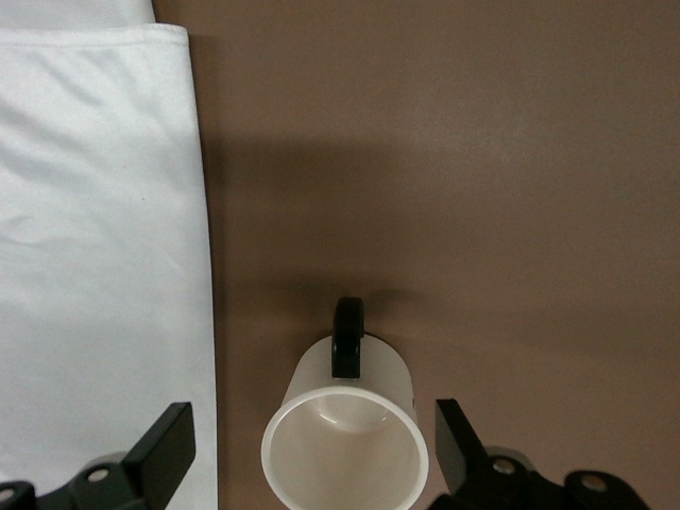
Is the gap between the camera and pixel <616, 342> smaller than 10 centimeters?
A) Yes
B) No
B
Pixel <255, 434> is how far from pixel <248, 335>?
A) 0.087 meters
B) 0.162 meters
A
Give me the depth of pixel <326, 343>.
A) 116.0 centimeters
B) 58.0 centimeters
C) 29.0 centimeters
C
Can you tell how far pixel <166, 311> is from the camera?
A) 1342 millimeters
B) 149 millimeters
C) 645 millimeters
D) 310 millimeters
D
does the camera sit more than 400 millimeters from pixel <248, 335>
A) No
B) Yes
A
